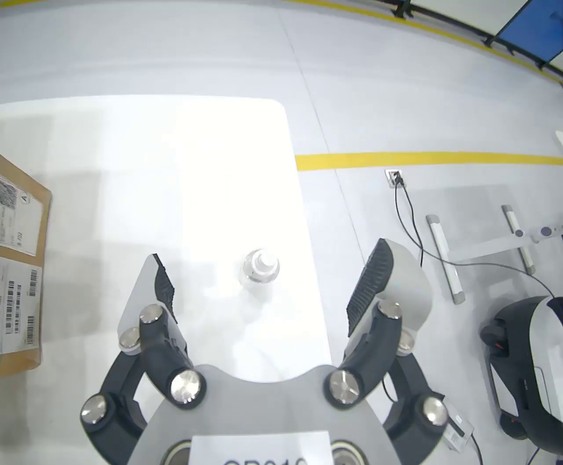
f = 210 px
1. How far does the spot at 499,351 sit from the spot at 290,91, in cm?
174.1 centimetres
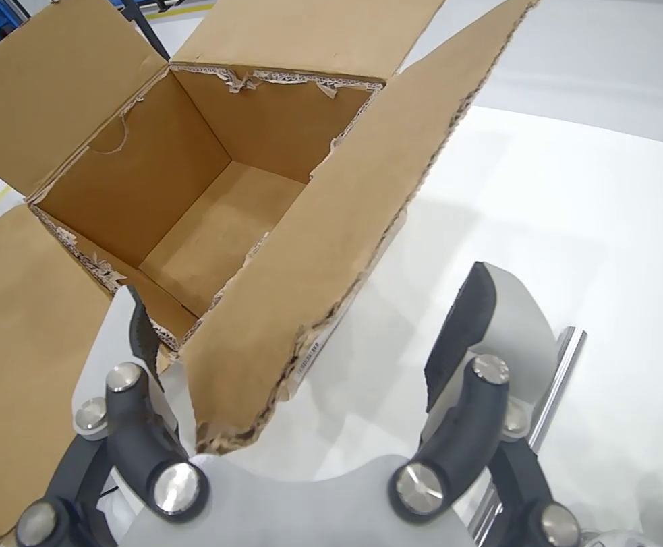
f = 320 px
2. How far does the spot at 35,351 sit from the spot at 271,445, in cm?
19.8 centimetres
